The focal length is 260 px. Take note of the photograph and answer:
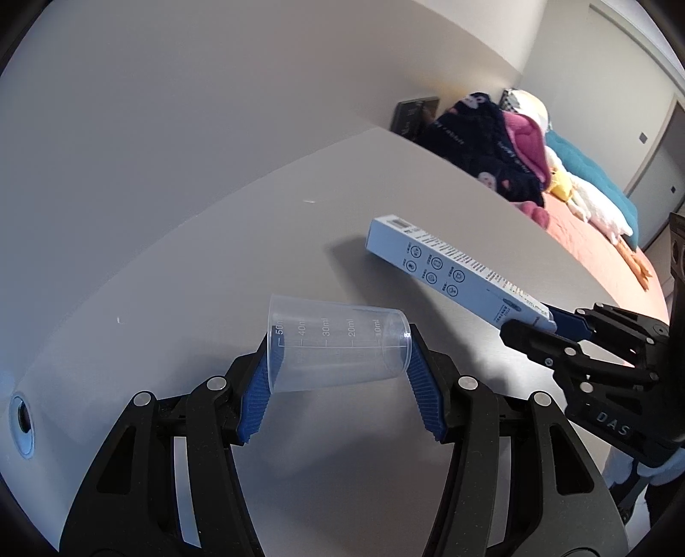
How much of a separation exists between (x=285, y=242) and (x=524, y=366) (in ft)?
0.727

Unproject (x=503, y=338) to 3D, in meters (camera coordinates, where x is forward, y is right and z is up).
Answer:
(0.137, 0.098, -0.041)

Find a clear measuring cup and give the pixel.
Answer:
(338,347)

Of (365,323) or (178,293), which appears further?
(178,293)

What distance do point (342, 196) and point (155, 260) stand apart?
0.591 feet

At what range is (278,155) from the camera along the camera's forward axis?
24.8cm

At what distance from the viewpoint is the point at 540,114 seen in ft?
3.719

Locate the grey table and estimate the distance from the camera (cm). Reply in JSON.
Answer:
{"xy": [193, 256], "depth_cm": 18.3}

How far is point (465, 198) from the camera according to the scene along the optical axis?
28.5 centimetres

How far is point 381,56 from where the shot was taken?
0.245m

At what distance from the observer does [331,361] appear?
9.5cm

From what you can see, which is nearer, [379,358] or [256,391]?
[256,391]

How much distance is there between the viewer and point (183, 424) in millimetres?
61

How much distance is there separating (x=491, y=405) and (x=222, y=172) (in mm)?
244

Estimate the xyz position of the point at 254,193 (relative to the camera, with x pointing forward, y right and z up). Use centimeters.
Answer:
(23.4, -8.5, 7.6)

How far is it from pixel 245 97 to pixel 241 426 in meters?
0.219

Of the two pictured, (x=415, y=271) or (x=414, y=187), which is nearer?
(x=415, y=271)

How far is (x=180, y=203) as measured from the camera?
186 mm

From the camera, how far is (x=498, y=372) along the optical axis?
16.4 cm
